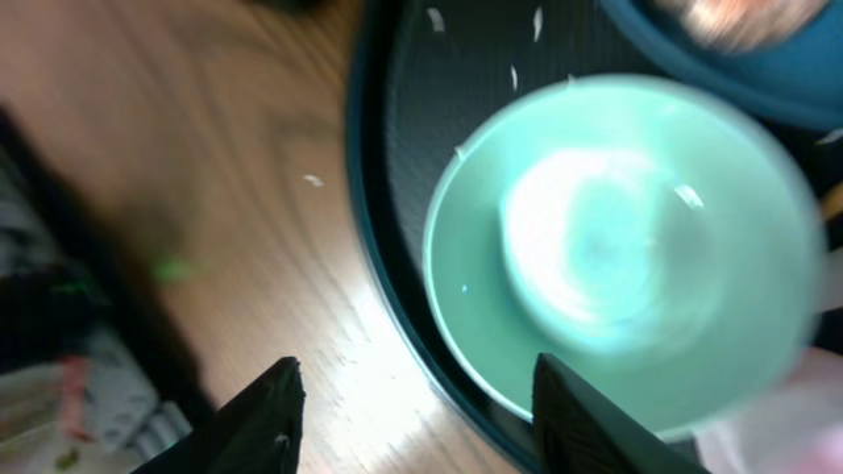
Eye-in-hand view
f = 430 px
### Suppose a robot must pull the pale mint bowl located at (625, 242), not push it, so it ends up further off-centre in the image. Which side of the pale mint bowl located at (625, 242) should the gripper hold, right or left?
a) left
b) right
b

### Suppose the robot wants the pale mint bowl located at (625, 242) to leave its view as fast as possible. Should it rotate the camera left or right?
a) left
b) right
a

